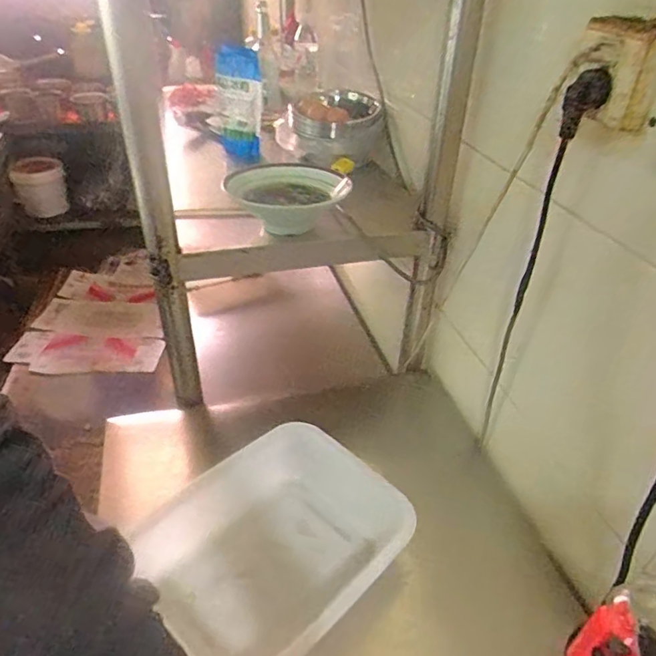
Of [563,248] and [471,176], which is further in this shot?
[471,176]

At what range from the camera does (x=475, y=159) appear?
83.7 cm

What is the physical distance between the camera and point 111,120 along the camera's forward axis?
2340 mm

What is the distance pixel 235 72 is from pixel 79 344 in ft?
5.252

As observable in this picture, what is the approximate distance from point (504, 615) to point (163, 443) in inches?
22.29

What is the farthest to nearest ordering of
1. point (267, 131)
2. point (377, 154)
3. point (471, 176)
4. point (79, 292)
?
point (79, 292) > point (267, 131) > point (377, 154) > point (471, 176)

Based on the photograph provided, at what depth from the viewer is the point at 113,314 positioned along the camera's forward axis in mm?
2339

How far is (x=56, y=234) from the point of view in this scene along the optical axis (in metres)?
2.606

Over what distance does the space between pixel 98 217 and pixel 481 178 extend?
7.539 ft

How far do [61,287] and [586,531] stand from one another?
2580 millimetres

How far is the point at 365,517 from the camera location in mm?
723

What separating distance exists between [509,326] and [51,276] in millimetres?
2481

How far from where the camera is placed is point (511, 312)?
770 mm

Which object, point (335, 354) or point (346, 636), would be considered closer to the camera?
point (346, 636)

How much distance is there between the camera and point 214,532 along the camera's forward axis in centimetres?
72.2

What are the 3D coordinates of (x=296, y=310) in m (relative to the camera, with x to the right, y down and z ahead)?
(-0.089, -0.049, 1.503)

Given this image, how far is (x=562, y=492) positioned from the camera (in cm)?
69.6

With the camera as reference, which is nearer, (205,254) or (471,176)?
(205,254)

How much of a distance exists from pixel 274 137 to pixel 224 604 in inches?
35.78

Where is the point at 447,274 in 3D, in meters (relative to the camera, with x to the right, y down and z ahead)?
(0.201, -0.090, 0.880)

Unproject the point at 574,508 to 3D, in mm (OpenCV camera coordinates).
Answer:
(317, 233, 676)

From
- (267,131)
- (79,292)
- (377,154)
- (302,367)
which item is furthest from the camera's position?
(79,292)

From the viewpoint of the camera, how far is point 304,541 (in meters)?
0.725
